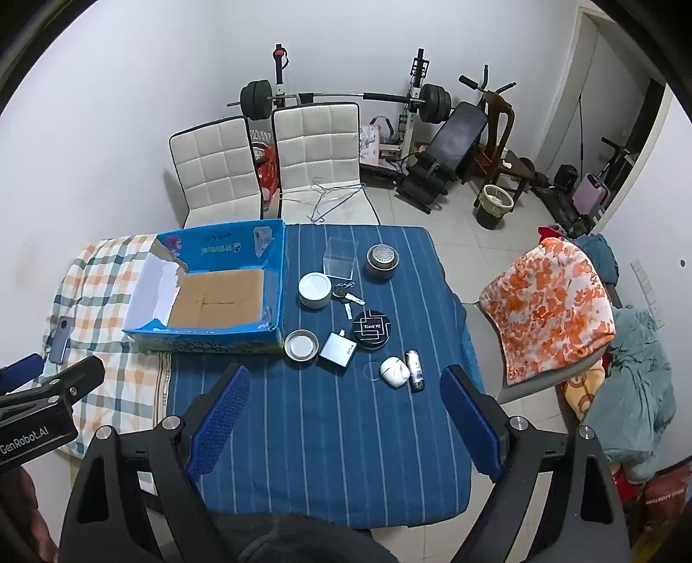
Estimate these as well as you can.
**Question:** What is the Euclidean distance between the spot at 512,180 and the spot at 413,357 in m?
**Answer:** 2.66 meters

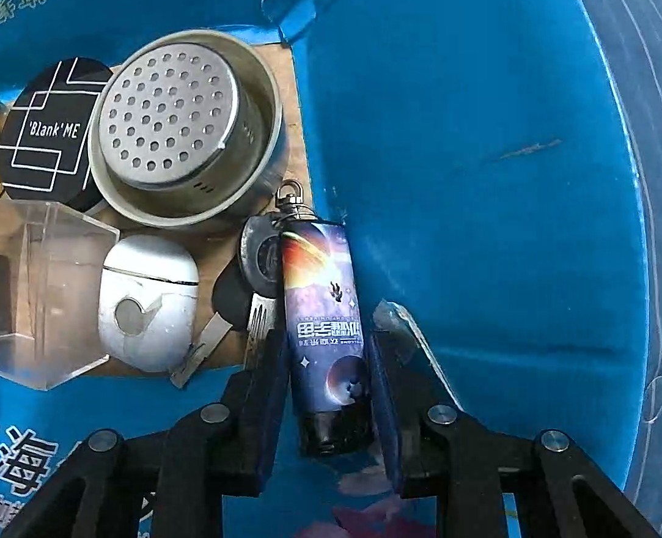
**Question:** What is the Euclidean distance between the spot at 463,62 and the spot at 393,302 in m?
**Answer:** 0.08 meters

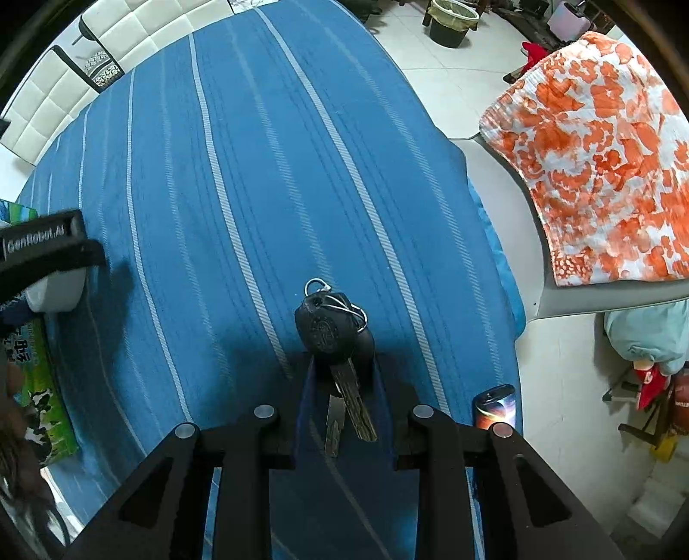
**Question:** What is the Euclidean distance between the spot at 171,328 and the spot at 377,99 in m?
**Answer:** 0.17 meters

